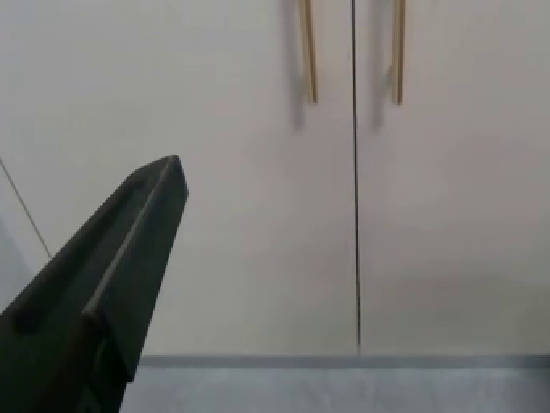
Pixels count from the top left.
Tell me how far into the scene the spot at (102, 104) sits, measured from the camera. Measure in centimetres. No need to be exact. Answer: approx. 55 cm
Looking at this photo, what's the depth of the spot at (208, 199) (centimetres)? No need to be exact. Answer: approx. 62 cm
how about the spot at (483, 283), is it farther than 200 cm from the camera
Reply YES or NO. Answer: NO
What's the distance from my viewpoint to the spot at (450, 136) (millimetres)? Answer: approx. 525 mm
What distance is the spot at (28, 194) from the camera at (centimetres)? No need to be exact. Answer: approx. 64 cm
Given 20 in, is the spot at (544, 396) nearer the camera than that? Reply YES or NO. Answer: NO
